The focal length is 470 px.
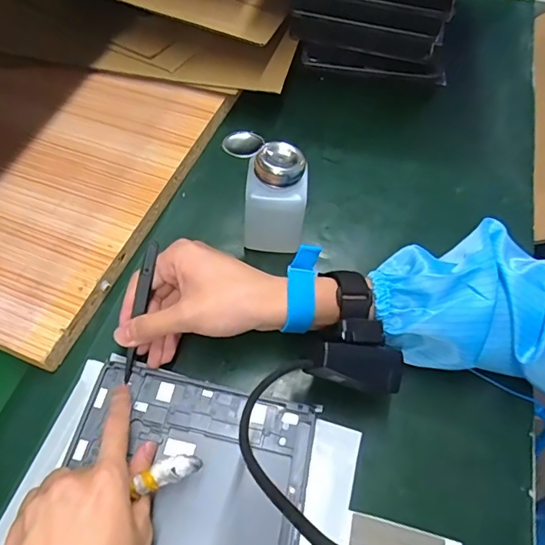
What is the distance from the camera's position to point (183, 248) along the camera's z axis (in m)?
0.35

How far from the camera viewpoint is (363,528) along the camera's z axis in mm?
344

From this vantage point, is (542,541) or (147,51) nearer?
(542,541)

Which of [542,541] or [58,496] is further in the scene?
[542,541]

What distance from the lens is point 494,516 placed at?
0.35 meters

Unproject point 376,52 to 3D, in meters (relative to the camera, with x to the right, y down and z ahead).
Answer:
(0.122, -0.258, 0.533)

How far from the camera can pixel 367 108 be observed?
1.792ft

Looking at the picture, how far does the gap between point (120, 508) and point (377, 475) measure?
18.3cm

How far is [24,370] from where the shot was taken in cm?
37.7

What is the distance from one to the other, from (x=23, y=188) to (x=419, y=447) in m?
0.42

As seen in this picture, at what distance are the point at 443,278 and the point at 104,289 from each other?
0.27m

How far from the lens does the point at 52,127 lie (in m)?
0.49

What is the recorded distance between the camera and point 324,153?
0.52 m

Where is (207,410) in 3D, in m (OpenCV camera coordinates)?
(-0.049, 0.102, 0.363)

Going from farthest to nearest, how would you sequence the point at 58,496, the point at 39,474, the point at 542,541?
the point at 542,541 → the point at 39,474 → the point at 58,496

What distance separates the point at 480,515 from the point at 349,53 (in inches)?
18.59

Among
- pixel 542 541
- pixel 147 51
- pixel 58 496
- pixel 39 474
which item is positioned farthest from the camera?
pixel 147 51

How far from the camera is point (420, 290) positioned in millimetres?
349

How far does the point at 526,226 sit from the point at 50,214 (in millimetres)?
466

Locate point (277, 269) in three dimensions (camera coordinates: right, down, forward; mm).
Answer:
(5, -4, 450)

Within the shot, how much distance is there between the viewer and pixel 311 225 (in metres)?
0.46

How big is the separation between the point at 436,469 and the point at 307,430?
0.323ft

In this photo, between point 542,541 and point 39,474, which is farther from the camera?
point 542,541
